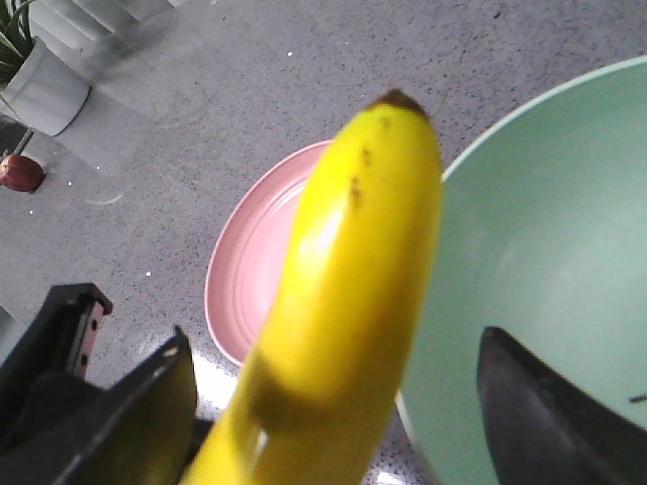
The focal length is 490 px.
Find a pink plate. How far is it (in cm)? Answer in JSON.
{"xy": [246, 265], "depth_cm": 44.8}
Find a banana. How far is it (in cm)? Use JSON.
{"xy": [304, 419], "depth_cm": 10.0}
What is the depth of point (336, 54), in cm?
54.1
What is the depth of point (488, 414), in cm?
10.0
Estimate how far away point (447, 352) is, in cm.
23.0
